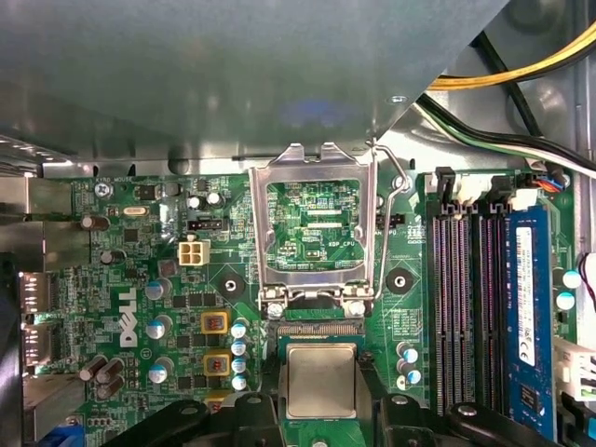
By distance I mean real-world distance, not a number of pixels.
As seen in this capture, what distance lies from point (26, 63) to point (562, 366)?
0.20 metres

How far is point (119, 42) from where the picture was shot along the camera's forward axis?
2.54 inches

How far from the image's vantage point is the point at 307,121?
116 mm

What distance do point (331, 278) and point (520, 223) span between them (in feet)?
0.26

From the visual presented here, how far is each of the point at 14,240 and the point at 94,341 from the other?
5.7 centimetres

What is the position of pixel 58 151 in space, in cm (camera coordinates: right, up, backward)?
(-9.6, 3.1, -14.8)

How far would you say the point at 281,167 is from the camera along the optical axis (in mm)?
139

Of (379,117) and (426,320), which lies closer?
(379,117)

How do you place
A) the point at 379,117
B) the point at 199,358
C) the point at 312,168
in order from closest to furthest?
the point at 379,117 → the point at 312,168 → the point at 199,358

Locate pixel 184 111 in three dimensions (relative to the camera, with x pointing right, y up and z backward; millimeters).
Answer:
(-31, 33, -103)

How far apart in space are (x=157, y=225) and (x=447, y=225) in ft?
0.42

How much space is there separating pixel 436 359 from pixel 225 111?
13.5 centimetres

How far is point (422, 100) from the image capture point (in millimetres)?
155

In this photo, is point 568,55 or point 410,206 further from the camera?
point 410,206

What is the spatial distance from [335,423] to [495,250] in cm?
10.3

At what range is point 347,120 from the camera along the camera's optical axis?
115mm

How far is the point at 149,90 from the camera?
0.09 metres

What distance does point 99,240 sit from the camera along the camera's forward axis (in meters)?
0.16

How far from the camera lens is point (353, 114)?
109 mm

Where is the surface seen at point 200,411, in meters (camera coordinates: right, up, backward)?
(-0.025, -0.048, -0.097)

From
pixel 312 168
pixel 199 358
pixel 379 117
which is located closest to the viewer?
pixel 379 117

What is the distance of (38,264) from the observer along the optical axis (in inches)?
5.25

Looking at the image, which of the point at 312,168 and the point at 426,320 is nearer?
the point at 312,168
